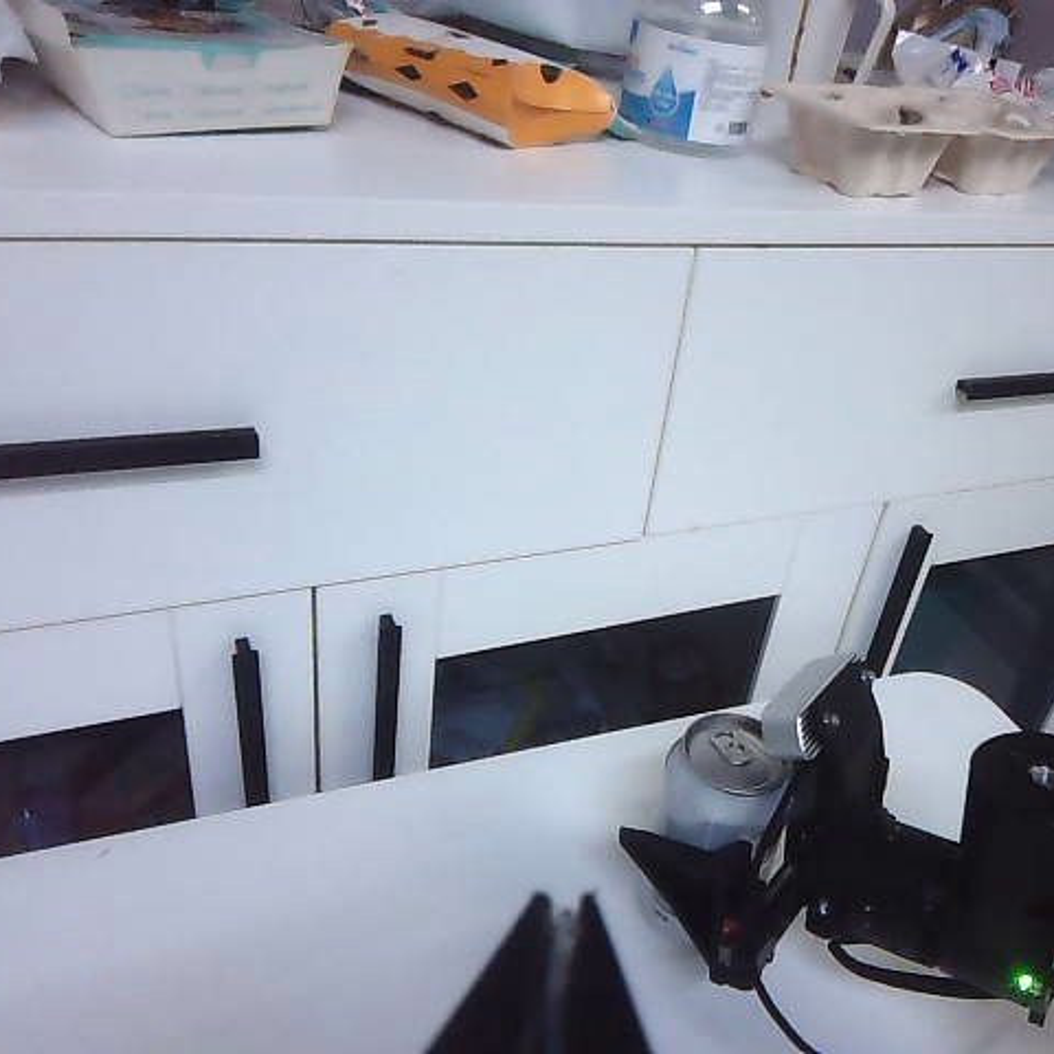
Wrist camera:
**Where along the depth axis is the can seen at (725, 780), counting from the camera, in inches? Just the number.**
18

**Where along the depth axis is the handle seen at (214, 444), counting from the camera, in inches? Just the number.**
18

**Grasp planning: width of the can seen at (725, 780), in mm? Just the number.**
58

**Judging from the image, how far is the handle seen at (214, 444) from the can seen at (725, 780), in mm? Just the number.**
284

